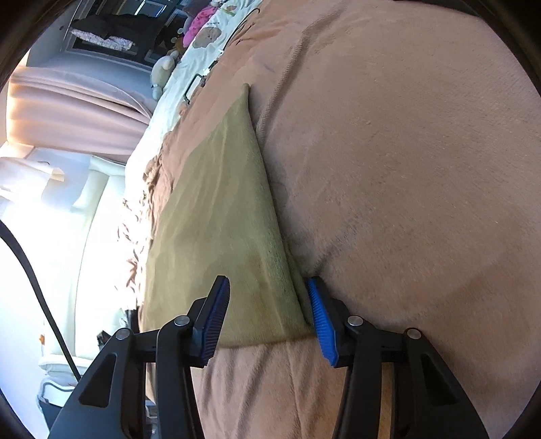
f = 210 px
[request] If I'm looking through this camera, how far away is pixel (133, 131)? Use a full sentence.
[reply] The depth of pixel (133, 131) is 136 centimetres.
[request] What's the depth of pixel (104, 311) in this frame? Use a full sentence.
[reply] Looking through the camera, pixel (104, 311) is about 96 centimetres away.
[request] What's nearer the camera in this picture, pixel (346, 348) or pixel (90, 185)? Use a full sentence.
[reply] Of pixel (90, 185) and pixel (346, 348), the one nearer the lens is pixel (346, 348).
[request] I need the actual distance from pixel (94, 207) to pixel (133, 131), not the on-screen one. Use a full sentence.
[reply] Pixel (133, 131) lies at a distance from pixel (94, 207) of about 67 centimetres.
